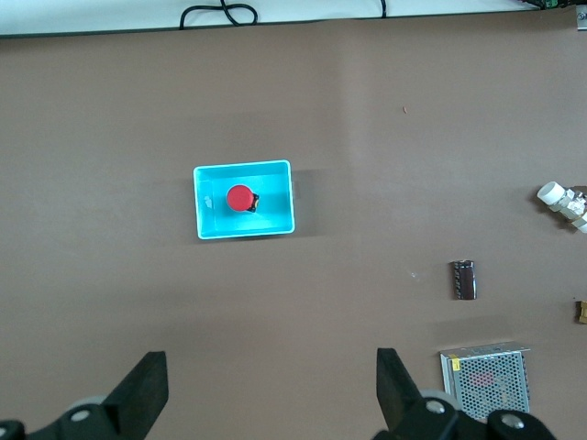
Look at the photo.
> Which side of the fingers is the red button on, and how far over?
Left: 74 mm
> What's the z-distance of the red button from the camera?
525 mm
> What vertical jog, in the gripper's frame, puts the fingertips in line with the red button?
Up: 69 mm
